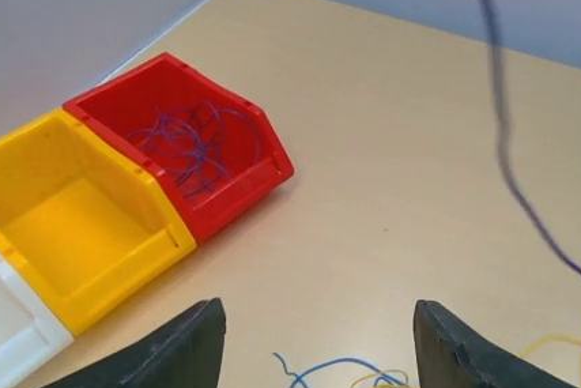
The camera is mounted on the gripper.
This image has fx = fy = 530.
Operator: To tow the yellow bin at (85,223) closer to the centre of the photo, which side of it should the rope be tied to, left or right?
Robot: right
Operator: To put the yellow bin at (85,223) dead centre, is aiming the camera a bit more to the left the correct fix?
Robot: yes
